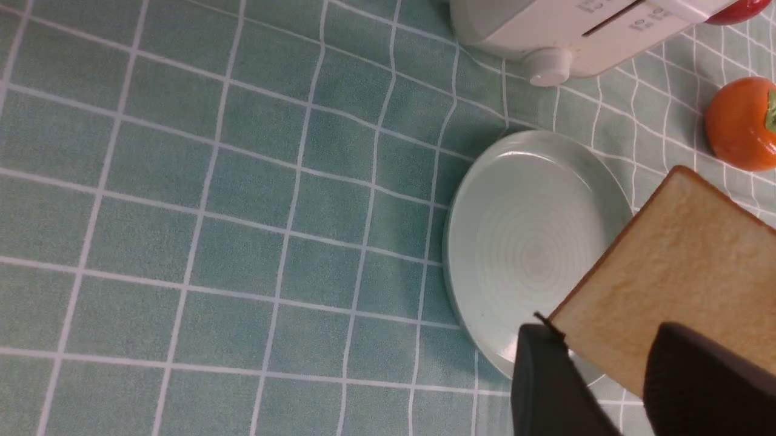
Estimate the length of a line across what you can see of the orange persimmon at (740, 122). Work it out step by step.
Physical span ≈ 8.3 cm
Edge pixels: (740, 79), (740, 168)
Span in pixels = 168 - 79 = 89 px
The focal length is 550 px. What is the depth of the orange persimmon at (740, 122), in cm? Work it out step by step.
Distance from the camera = focal length · physical span / span in pixels = 550 · 8.3 / 89 = 51.3 cm
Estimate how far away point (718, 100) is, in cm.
52.0
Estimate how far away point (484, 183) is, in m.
0.377
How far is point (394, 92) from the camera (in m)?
0.364
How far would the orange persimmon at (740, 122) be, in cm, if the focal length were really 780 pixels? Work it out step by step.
Distance from the camera = focal length · physical span / span in pixels = 780 · 8.3 / 89 = 72.7 cm
